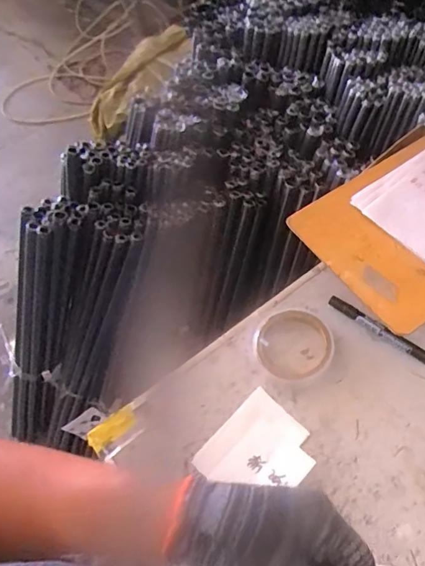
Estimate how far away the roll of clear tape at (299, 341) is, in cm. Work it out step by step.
Endpoints: (253, 346), (334, 346)
Real span ≈ 9.9 cm
Span in the image = 334 - 253 = 81 px
Focal length ≈ 460 px
Depth = focal length · real span / span in the image = 460 · 9.9 / 81 = 56.2 cm
